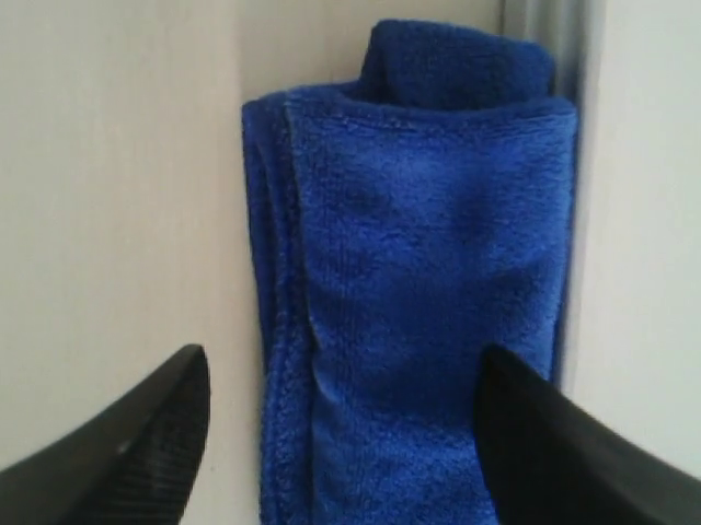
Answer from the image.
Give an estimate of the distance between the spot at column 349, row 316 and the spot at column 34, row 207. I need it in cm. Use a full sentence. Going straight from the spot at column 349, row 316 to the spot at column 34, row 207 covers 7.6 cm.
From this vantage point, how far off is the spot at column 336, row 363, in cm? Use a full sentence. The range from the camera to the spot at column 336, row 363 is 12.8 cm.
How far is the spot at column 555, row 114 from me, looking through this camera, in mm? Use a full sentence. In this image, the depth of the spot at column 555, row 114 is roughly 122 mm.
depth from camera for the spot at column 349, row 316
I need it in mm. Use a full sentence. In camera coordinates, the spot at column 349, row 316 has a depth of 126 mm.
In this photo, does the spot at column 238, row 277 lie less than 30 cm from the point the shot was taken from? yep
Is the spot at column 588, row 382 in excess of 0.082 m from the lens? yep
